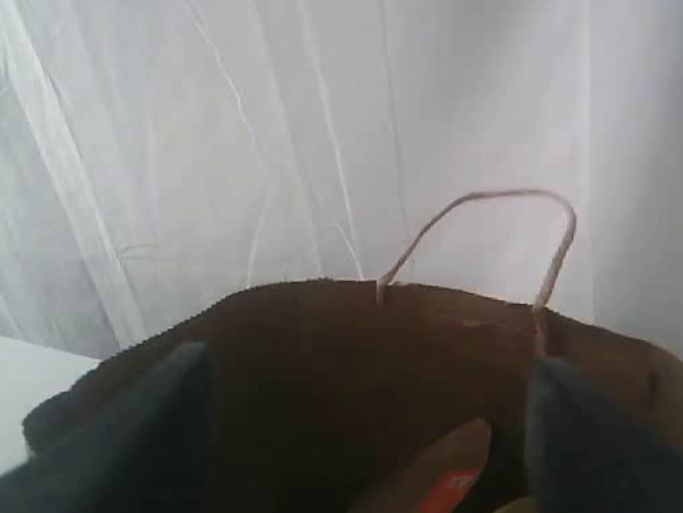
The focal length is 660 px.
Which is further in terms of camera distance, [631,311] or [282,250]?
[282,250]

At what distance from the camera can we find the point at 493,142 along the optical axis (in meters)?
0.51

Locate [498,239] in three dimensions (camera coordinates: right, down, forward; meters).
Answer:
(0.131, -0.014, 0.549)

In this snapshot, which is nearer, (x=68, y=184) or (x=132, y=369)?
(x=132, y=369)

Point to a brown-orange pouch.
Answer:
[411, 501]

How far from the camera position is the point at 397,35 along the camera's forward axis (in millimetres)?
502

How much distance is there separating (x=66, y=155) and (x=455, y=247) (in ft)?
1.49

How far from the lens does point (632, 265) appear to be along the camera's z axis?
0.49 metres

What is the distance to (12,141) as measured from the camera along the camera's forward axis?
0.79m

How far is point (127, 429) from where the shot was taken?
0.289 ft

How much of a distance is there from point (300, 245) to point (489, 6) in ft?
0.97

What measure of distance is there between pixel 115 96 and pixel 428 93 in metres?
0.34

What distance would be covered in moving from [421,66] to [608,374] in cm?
35.4

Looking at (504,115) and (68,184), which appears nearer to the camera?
(504,115)

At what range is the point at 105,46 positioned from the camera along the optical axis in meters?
0.65

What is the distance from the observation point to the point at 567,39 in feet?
1.45

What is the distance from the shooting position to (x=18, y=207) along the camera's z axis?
2.767 feet

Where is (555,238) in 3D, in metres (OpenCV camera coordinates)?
(0.169, -0.014, 0.519)
